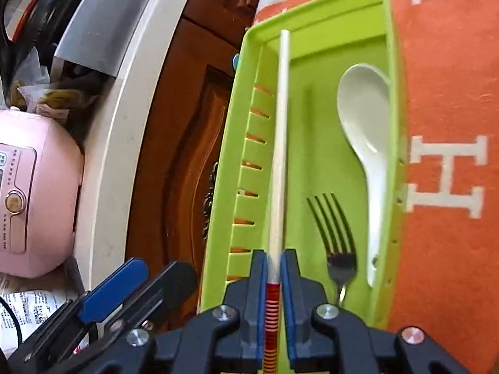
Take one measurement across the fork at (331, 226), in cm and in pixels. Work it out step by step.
Physical span: about 6.0 cm
Endpoints: (322, 193), (349, 283)
Apparent span = sqrt((349 - 322)^2 + (283 - 193)^2) = 94 px
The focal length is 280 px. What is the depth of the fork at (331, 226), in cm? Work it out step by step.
Distance = focal length * physical span / apparent span = 280 * 6.0 / 94 = 17.9 cm
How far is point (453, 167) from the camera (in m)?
0.128
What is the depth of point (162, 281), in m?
0.117
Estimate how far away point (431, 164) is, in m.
0.138
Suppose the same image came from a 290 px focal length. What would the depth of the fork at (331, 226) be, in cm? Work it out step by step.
Distance = focal length * physical span / apparent span = 290 * 6.0 / 94 = 18.5 cm
